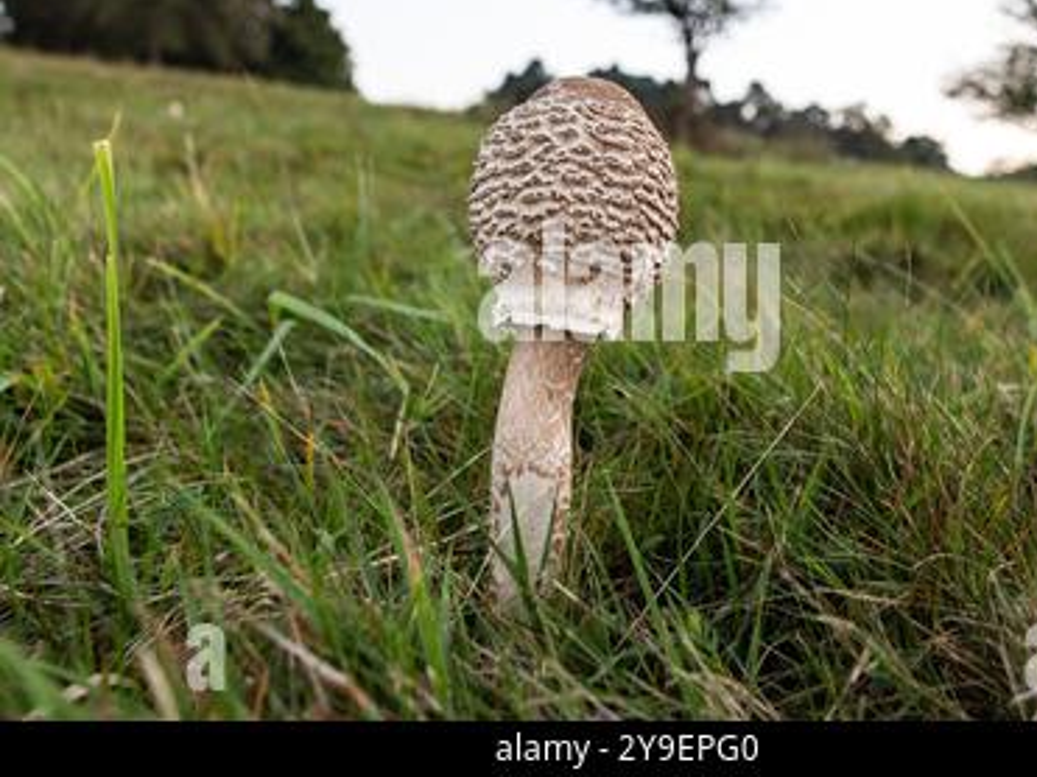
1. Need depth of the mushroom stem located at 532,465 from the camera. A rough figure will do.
about 398 mm
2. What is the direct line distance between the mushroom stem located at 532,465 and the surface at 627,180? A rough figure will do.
about 95 mm
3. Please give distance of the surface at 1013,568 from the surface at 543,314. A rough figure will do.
about 159 mm
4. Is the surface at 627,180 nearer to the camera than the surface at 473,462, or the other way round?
the surface at 627,180
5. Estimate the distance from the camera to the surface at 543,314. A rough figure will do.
about 385 mm
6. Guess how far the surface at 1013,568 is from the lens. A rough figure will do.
about 379 mm
